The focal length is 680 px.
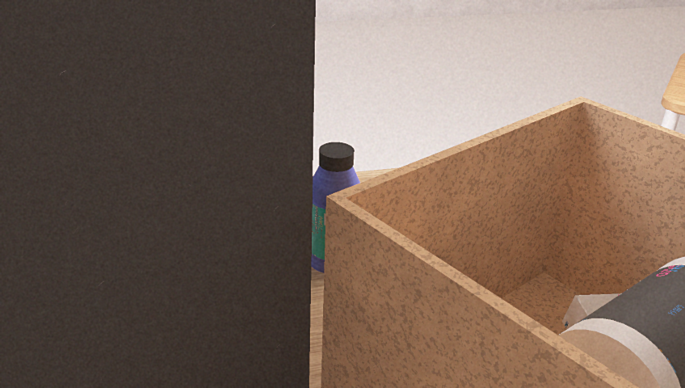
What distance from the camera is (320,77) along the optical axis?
2838 mm

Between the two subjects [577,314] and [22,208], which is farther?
[577,314]

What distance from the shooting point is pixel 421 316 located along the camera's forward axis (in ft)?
1.174

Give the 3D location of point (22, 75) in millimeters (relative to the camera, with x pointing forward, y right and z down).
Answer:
(255, -121, -45)

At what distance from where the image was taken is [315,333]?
540mm

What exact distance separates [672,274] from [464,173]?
0.143 m

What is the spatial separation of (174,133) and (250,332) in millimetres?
149

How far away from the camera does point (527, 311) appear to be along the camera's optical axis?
0.568 metres

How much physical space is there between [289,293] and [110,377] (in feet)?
0.388

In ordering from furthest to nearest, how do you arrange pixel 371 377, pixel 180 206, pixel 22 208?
1. pixel 371 377
2. pixel 180 206
3. pixel 22 208

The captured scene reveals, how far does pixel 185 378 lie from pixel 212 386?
2.5 centimetres

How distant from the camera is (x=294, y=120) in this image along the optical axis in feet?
1.193

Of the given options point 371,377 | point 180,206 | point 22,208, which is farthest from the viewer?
point 371,377

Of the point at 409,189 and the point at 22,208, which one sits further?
the point at 409,189

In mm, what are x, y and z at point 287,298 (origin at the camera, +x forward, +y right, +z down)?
(422, -34, 65)

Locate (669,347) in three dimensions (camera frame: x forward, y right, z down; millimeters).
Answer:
(333, 160, 75)

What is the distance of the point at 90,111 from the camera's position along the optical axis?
0.280m

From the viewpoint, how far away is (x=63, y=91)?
269 millimetres

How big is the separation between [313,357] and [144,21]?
313mm

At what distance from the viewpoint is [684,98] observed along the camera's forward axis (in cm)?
155.1

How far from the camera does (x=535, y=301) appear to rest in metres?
0.580

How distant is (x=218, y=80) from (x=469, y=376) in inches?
7.54
